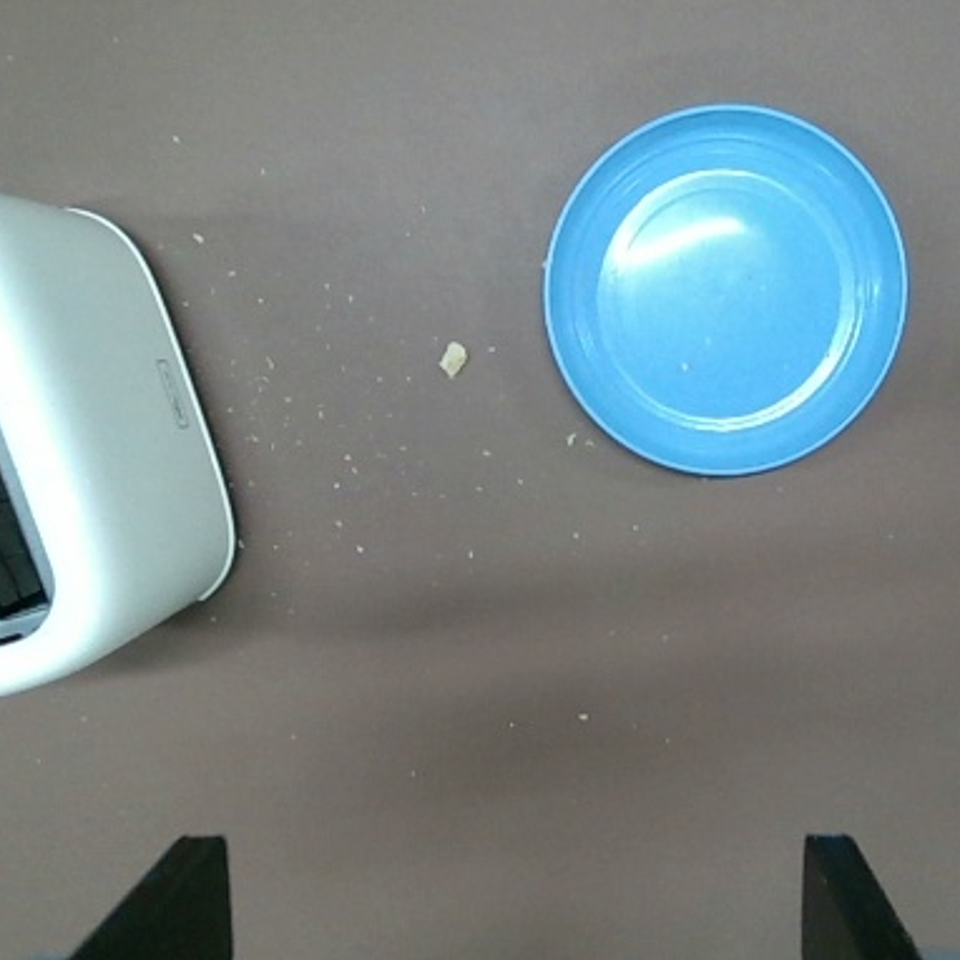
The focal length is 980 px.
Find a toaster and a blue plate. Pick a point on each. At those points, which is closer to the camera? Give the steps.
Toaster: pixel (1, 325), depth ~ 39.6 cm
Blue plate: pixel (727, 270), depth ~ 54.0 cm
Depths: 39.6 < 54.0
Closer to the camera: toaster
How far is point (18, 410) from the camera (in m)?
0.398
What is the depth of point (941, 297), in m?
0.552
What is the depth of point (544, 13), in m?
0.528
